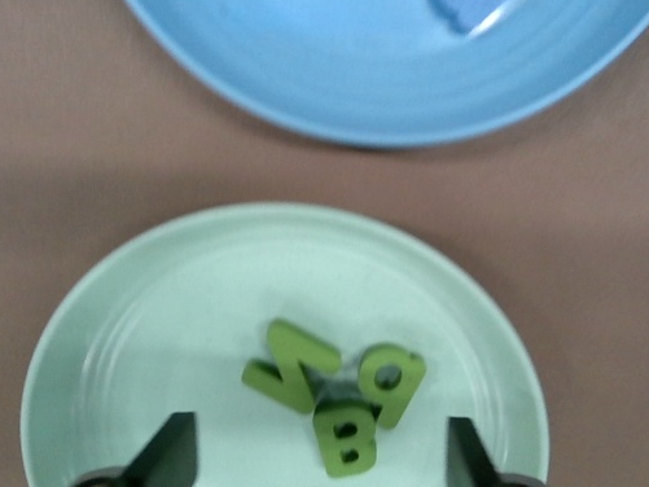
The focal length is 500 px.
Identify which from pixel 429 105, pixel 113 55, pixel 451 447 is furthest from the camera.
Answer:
pixel 113 55

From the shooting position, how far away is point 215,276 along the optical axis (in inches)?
7.45

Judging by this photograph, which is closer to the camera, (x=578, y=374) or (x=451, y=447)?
(x=451, y=447)

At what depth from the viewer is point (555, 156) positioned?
0.176 metres

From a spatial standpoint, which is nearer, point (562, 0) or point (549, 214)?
point (562, 0)

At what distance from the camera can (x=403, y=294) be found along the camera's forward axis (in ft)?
0.602

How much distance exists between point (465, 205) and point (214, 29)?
10.4 centimetres

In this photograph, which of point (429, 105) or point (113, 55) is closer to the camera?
point (429, 105)

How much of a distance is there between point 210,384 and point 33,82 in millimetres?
130

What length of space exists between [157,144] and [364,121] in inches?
3.13

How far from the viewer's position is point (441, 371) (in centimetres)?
19.0

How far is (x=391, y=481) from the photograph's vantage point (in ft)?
0.666

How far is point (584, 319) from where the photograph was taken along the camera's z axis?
18.8 cm

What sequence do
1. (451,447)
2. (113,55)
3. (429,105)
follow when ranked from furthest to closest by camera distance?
(113,55) > (429,105) > (451,447)

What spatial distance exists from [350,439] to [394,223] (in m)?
0.086

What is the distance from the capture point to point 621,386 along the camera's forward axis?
0.631ft

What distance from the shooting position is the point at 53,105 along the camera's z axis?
0.619 ft

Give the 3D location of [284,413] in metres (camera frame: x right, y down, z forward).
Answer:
(-0.016, 0.069, 0.202)

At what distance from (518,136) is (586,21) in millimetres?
41

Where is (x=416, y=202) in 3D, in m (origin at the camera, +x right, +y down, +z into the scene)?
(0.034, -0.015, 0.184)

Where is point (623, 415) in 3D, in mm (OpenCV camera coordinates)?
(122, 70, 195)

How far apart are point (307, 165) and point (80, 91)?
0.282ft

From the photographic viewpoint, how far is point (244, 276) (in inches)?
7.45
